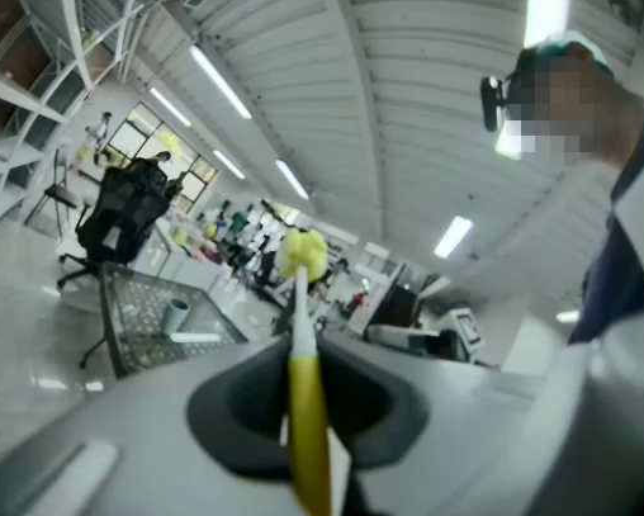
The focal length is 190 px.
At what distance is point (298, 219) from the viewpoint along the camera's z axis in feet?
16.276

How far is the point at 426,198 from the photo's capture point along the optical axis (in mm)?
2405

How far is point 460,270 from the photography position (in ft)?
11.318

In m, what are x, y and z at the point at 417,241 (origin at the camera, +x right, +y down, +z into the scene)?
(1.894, -0.302, 3.603)

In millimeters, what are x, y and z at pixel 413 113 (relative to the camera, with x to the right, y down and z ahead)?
(874, -1284, 1386)

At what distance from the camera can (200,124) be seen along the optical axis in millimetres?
2979

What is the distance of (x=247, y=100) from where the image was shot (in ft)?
6.638

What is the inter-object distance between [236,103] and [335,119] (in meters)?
1.260

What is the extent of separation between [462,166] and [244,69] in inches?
108.14

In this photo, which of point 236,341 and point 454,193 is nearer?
point 236,341

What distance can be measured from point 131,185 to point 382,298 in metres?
5.573

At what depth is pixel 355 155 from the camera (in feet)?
7.772

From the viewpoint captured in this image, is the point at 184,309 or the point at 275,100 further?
the point at 275,100

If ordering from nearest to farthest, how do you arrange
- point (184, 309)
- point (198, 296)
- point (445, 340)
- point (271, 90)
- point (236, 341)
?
point (445, 340) < point (184, 309) < point (236, 341) < point (198, 296) < point (271, 90)

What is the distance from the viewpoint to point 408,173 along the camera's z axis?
85.10 inches

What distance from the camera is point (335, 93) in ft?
5.092

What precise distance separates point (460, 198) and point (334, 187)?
2.169 metres
